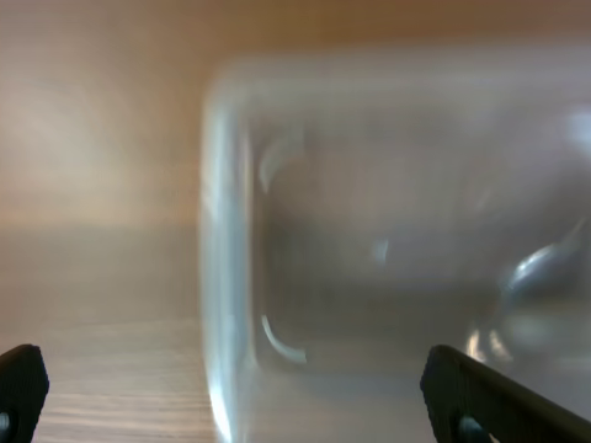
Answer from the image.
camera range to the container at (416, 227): 25.5 centimeters
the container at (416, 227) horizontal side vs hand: right
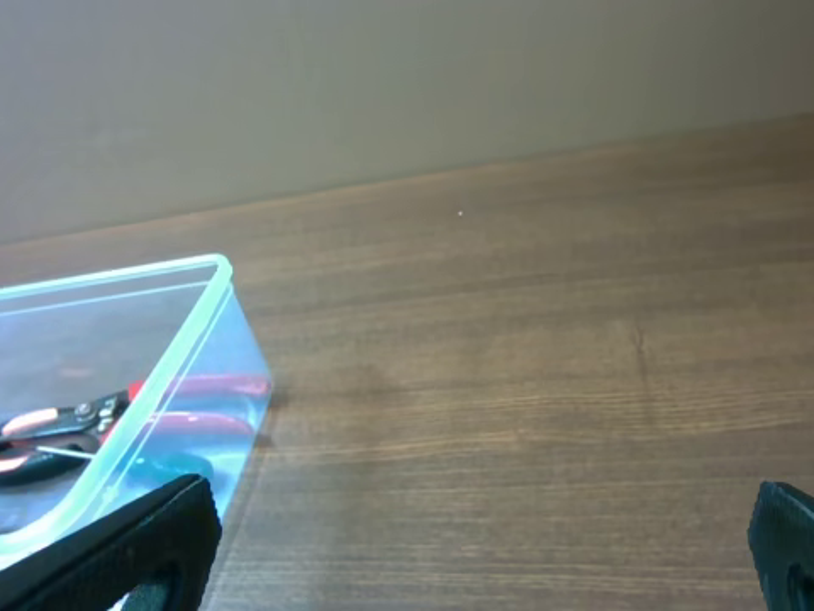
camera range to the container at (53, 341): 36.5 centimeters
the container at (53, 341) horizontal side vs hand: left
